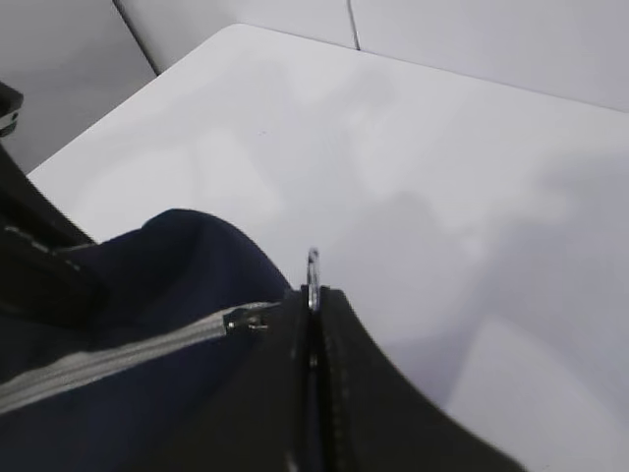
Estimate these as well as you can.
[request] How far back from the lens is the spot at (271, 26)?
[reply] 74.6 cm.
[request] What's the length of the vector from the spot at (418, 328) to the spot at (398, 140)?
[reply] 21.8 cm.
[request] the depth at the spot at (147, 43)?
[reply] 116.8 cm.
[request] the camera and the spot at (418, 328) more than 79 cm apart? (yes/no)
[reply] No.
[request] The spot at (314, 59) or the spot at (421, 132), farther from camera?
[reply] The spot at (314, 59).
[request] How far does the camera sit from the spot at (398, 140)?
[reply] 50.1 cm.
[request] Estimate the camera's range to the spot at (43, 67).
[reply] 102.0 cm.
